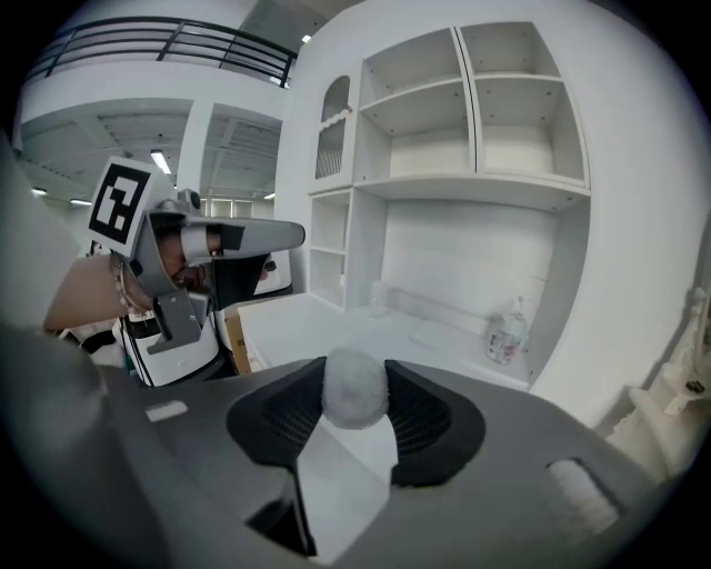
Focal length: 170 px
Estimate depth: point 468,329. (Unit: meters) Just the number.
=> 0.569
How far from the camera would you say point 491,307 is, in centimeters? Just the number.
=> 51.2
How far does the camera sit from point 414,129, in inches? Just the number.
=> 21.1
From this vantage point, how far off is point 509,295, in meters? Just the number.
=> 0.466
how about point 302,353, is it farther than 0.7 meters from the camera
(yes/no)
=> No.
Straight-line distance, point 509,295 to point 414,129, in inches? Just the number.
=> 29.2
